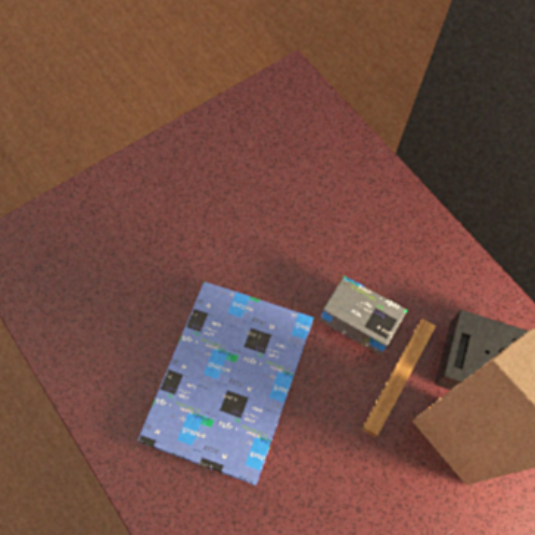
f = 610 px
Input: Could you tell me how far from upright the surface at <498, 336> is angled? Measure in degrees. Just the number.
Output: 90
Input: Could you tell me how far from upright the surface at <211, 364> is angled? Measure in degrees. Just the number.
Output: 90
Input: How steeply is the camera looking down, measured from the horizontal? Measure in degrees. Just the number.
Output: 65
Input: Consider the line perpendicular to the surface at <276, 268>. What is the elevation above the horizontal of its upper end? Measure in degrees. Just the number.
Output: 90
